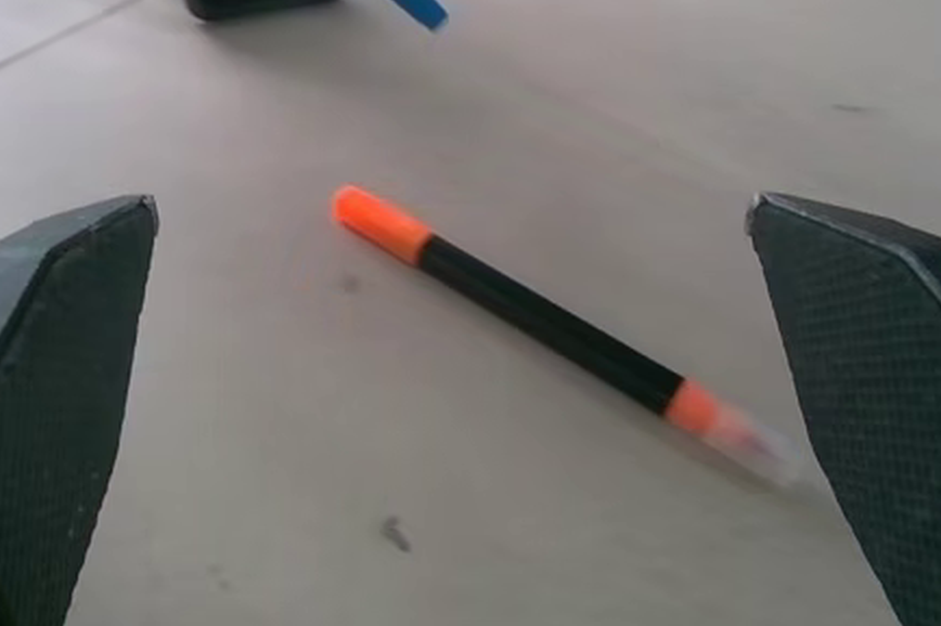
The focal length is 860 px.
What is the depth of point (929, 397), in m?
0.070
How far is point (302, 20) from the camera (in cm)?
35.3
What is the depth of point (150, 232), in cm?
9.7
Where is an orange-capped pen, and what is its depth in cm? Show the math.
Position in the image: (666, 393)
Edges: (337, 197), (794, 468)
Size in pixels = √((794 - 337)² + (468 - 197)²) = 531 px
Real size ≈ 14.0 cm
Distance = focal length · real size / size in pixels = 860 · 14.0 / 531 = 22.7 cm
